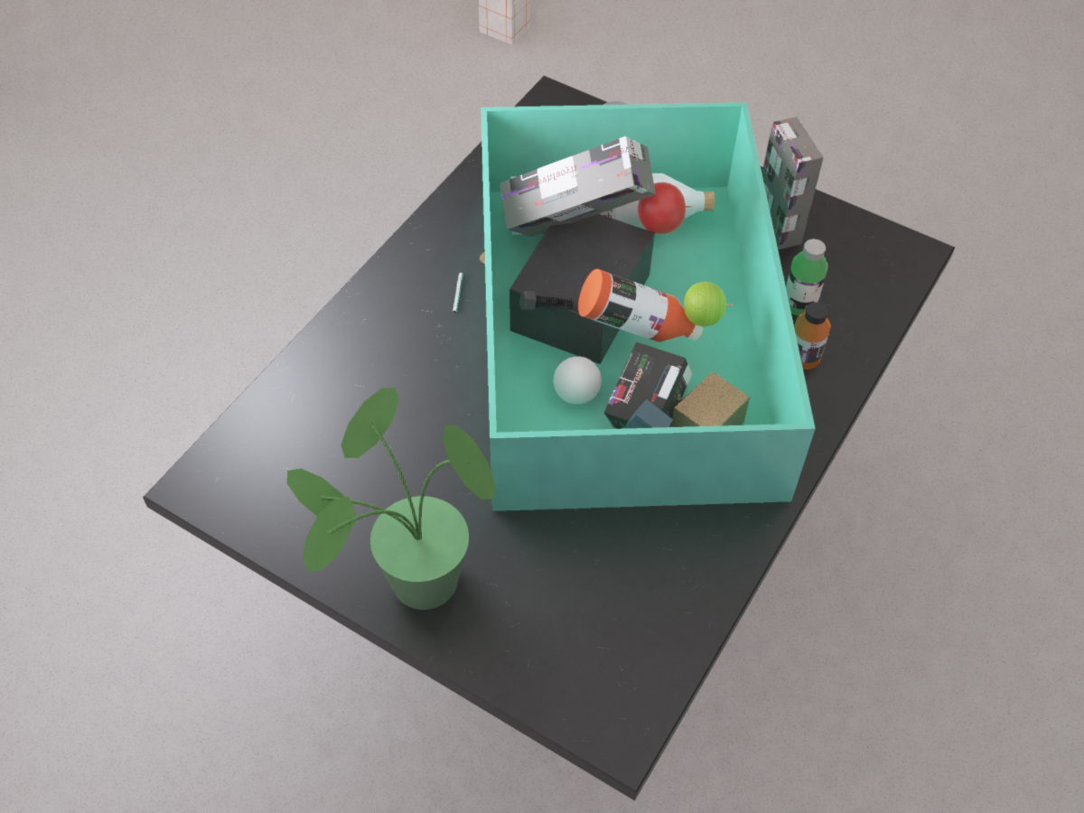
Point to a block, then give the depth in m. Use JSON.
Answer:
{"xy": [649, 417], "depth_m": 1.651}

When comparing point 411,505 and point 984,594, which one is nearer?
point 411,505

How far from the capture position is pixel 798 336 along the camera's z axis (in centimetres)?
179.3

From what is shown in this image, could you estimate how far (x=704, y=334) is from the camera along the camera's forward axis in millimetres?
1869

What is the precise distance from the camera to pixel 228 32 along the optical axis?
129.61 inches

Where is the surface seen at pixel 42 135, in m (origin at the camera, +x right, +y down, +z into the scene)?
(-1.197, -0.648, 3.054)

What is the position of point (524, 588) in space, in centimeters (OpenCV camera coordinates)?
(-2.2, 23.2, 162.4)

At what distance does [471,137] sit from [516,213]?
1289 millimetres

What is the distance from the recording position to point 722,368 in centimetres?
183.3

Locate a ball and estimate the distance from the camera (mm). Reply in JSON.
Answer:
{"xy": [577, 380], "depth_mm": 1741}

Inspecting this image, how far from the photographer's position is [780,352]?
5.613 ft

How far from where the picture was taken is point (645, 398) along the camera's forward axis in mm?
1706

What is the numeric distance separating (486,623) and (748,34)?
7.238ft

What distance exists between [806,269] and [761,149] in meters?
1.316

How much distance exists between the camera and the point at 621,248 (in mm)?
1840

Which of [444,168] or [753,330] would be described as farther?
[444,168]

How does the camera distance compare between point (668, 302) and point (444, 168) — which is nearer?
point (668, 302)

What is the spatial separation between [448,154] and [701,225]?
118.2cm

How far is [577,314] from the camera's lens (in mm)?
1769
